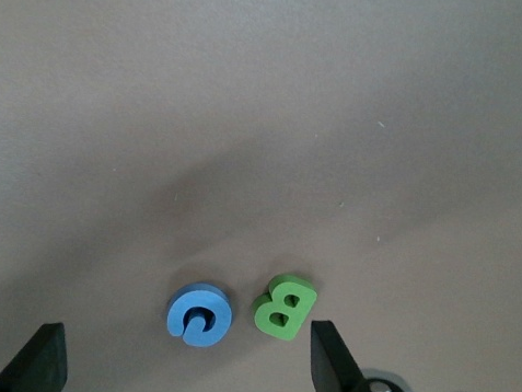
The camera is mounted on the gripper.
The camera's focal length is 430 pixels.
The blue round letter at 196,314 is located 1.9 inches from the end effector's fingertips.
